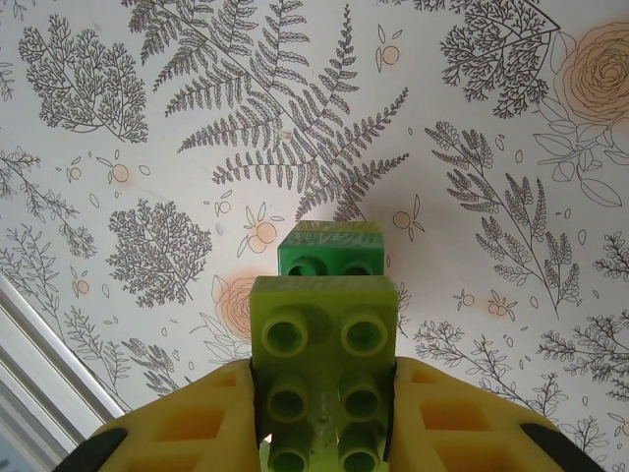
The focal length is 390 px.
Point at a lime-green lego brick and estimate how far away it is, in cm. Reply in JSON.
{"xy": [321, 329], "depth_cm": 8.2}
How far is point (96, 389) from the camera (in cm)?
23.5
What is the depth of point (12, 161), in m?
0.203
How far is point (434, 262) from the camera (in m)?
0.186
